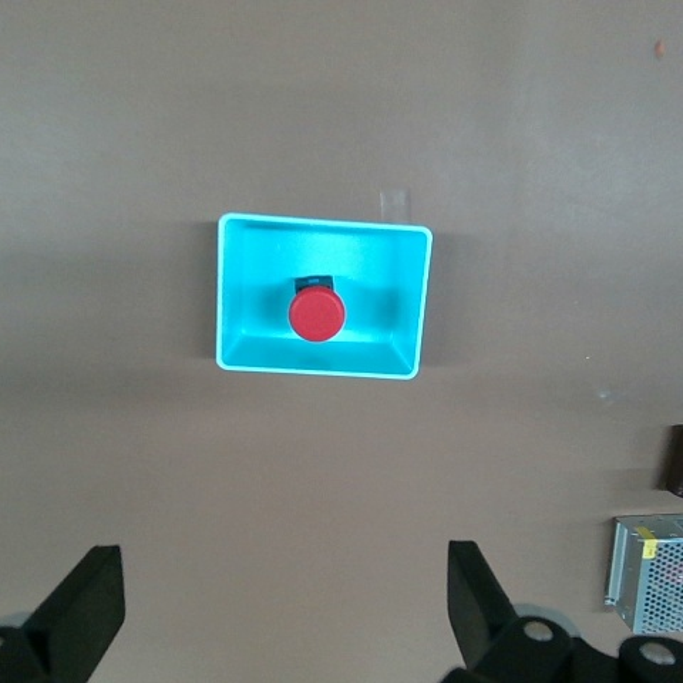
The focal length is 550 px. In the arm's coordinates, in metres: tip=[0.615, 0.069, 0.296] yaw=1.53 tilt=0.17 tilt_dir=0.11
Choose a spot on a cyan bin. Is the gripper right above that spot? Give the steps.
Cyan bin: pixel (239, 290)
Where the gripper would land: (301, 332)
Gap right in the picture ≈ -0.048 m
Gap up in the picture ≈ 0.037 m
Picture right, in the arm's axes = (cos(yaw), sin(yaw)) = (cos(1.53), sin(1.53)) = (0.041, 0.999)
Picture up, in the arm's axes = (-sin(yaw), cos(yaw)) = (-0.999, 0.041)
Move = gap right × picture right + gap up × picture up = -0.048 × (0.041, 0.999) + 0.037 × (-0.999, 0.041) = (-0.039, -0.046) m
Target = tip + move = (0.615, 0.069) + (-0.039, -0.046) = (0.576, 0.023) m
Distance to move = √((-0.039)² + (-0.046)²) = 0.060 m
Lined up (within 0.02 m)? 0.060 ≥ 0.02, so no
